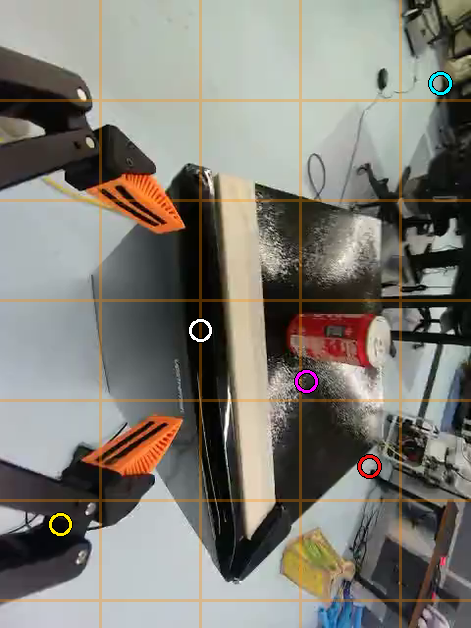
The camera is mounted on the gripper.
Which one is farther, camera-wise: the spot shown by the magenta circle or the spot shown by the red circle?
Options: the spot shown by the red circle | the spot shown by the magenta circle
the spot shown by the red circle
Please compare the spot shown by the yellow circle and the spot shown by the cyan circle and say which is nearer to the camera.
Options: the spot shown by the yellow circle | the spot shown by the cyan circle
the spot shown by the yellow circle
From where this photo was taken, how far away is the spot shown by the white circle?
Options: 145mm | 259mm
259mm
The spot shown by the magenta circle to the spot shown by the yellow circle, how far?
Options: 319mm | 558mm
319mm
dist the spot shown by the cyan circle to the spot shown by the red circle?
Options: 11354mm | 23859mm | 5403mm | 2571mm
5403mm
